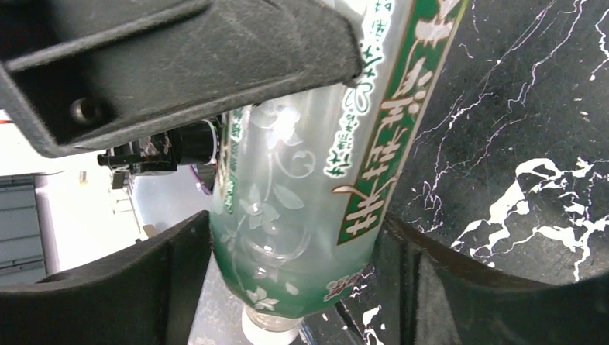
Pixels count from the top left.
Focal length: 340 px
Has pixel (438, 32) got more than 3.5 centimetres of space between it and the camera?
Yes.
